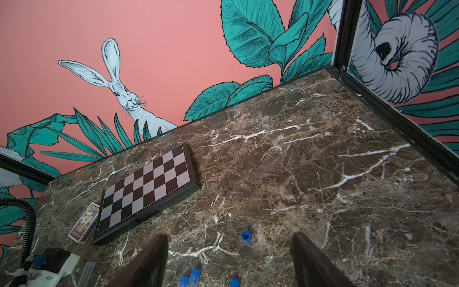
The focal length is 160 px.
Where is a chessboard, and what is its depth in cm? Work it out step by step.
Pixel: (165, 181)
Endpoints: (97, 220), (193, 164)
Size in the image = sqrt((193 - 97)^2 + (220 - 164)^2) = 111 px
Real size: about 28.2 cm
Depth = focal length * real size / size in the image = 160 * 28.2 / 111 = 40.6 cm
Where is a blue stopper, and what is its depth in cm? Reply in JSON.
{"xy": [246, 235], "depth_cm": 29.6}
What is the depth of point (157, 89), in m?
0.501
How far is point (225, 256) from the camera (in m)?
0.296
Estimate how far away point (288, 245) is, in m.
0.273
